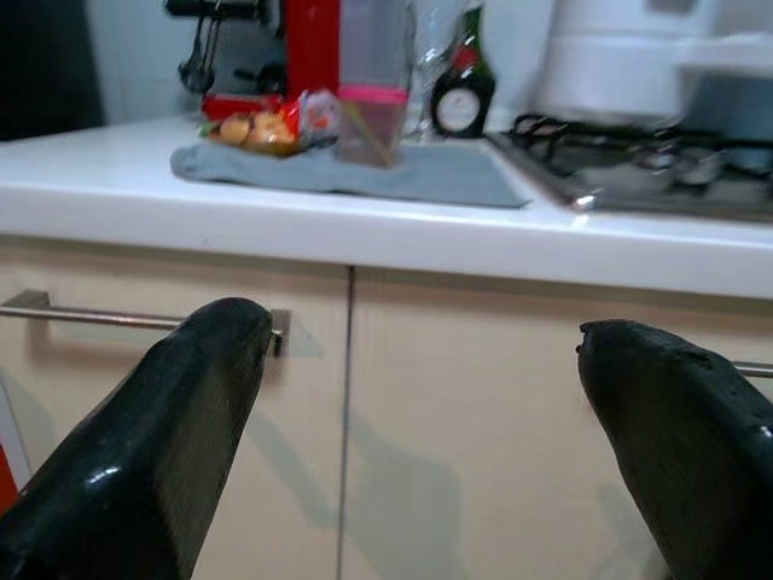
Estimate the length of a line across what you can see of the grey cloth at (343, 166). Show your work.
Actual size ≈ 26.8 cm
Edges: (173, 154), (503, 178)
Apparent size = √((503 − 173)² + (178 − 154)²) = 331 px
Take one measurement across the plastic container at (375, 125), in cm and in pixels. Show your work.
Actual size ≈ 5.4 cm
Edges: (340, 121), (401, 129)
Apparent size = √((401 − 340)² + (129 − 121)²) = 62 px
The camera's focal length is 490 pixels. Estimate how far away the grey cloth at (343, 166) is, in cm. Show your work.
Distance from the camera = focal length × actual size / apparent size = 490 × 26.8 / 331 = 39.7 cm
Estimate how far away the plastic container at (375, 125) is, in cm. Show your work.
Distance from the camera = focal length × actual size / apparent size = 490 × 5.4 / 62 = 42.7 cm
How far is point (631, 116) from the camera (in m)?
0.577
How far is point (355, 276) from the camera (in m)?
0.338
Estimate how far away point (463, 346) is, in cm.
35.7
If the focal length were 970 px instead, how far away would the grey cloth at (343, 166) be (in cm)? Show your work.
Distance from the camera = focal length × actual size / apparent size = 970 × 26.8 / 331 = 78.5 cm
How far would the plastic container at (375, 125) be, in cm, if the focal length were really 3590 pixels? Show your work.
Distance from the camera = focal length × actual size / apparent size = 3590 × 5.4 / 62 = 312.7 cm
